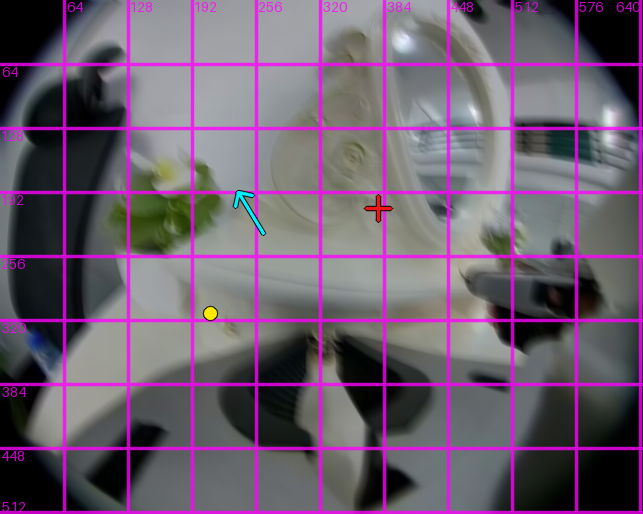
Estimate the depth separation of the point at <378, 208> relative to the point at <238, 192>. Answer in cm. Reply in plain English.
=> From the camera, the point at <378, 208> is more distant than the point at <238, 192> by 6.2 cm.
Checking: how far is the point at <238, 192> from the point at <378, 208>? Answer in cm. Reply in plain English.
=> The Euclidean distance from the point at <238, 192> to the point at <378, 208> measures 19.6 cm.
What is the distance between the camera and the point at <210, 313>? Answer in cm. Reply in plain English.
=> The point at <210, 313> lies at roughly 9.2 cm from the camera.
